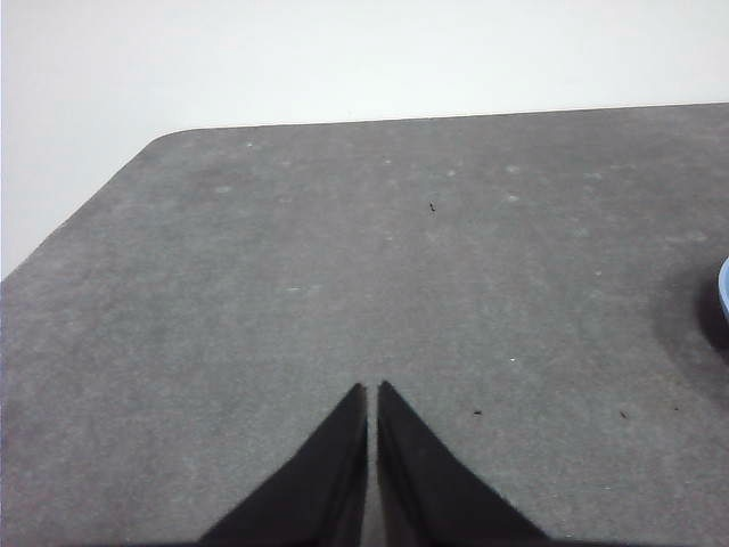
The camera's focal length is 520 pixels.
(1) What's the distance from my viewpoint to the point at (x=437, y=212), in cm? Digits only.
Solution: 46.6
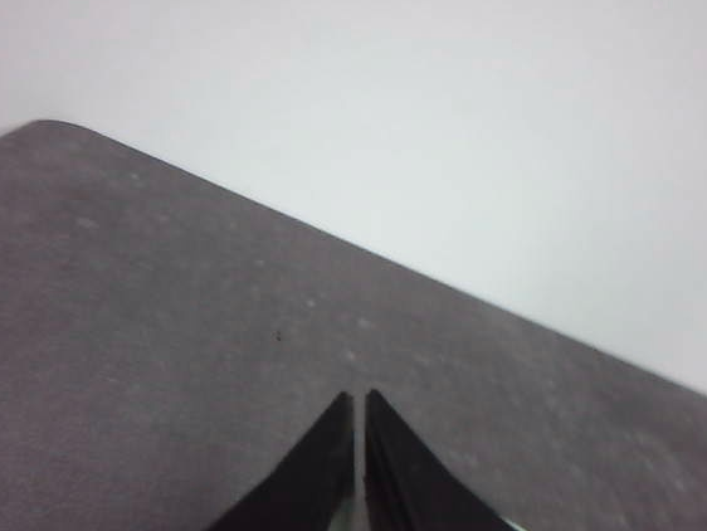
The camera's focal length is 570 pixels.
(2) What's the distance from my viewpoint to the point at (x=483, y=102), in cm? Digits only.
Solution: 71.0
